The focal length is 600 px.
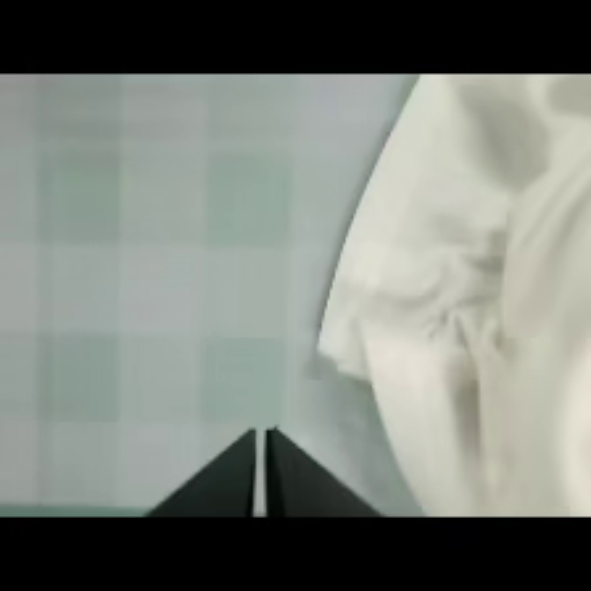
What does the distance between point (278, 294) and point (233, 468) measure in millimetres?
148

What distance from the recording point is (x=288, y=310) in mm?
298

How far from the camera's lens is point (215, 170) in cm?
29.1

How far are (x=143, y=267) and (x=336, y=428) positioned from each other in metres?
0.12

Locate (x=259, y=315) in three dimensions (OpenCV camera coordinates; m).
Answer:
(0.002, -0.006, 0.298)

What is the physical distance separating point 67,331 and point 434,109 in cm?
20.7

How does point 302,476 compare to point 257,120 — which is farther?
point 257,120

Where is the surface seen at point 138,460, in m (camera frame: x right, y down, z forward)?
(-0.060, 0.067, 0.307)

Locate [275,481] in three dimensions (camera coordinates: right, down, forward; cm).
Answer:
(0.5, 4.2, 16.5)

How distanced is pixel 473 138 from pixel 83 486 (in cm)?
25.7

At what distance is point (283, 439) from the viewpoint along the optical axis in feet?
0.61

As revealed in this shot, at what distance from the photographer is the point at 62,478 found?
0.31 metres

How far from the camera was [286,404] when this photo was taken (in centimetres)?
30.2

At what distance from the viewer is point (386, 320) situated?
29.4 cm

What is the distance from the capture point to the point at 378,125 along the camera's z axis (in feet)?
0.94

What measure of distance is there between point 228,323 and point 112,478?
3.92 inches

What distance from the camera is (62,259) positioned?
0.30m

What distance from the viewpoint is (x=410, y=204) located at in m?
0.29

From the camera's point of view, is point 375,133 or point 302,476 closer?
point 302,476

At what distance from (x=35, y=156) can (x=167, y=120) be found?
6.6 cm

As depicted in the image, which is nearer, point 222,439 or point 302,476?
point 302,476
